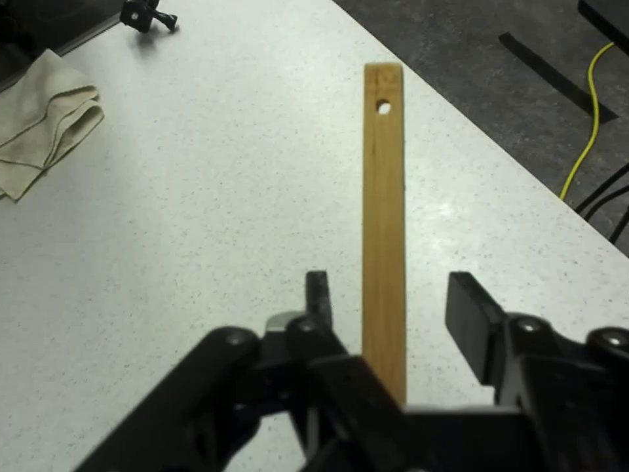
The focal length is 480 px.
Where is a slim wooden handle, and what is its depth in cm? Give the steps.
Position in the image: (383, 212)
Opposite edges: (363, 235), (404, 235)
Apparent size = 404 - 363 = 41 px
Physical size ≈ 1.3 cm
Depth = focal length * physical size / apparent size = 480 * 1.3 / 41 = 15.2 cm
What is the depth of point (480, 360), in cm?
13.7
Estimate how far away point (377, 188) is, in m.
0.152
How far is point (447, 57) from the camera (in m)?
1.659
